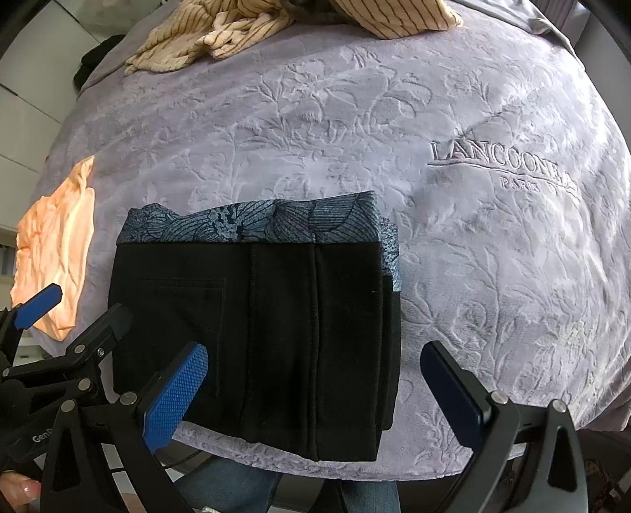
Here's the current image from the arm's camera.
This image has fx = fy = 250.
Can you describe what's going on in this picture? Black gripper arms with blue pads reach toward a folded black garment with a patterned blue-grey band, lying on a pale grey embossed mattress or padded surface with an orange cloth on the left and a striped yellowish cloth at the top.
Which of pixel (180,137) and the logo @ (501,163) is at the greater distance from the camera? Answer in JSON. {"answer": "pixel (180,137)"}
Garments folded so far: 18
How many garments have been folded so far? 18 garments have been folded so far.
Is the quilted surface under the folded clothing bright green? No, it is a pale grey-lavender colour.
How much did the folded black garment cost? The photo doesn't show a price, so I can't tell what it cost.
